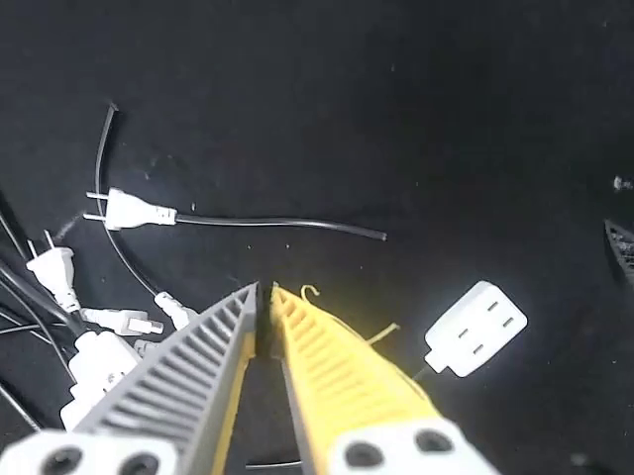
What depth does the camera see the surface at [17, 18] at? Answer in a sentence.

The surface at [17, 18] sits about 28.7 centimeters away.

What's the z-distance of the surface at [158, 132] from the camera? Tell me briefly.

27.8 centimeters.

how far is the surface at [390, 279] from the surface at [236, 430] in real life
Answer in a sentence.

That's roughly 13.0 centimeters.

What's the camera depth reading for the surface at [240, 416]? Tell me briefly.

27.2 centimeters.

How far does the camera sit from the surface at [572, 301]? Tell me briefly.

Roughly 25.9 centimeters.

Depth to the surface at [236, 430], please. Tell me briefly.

Close to 27.2 centimeters.

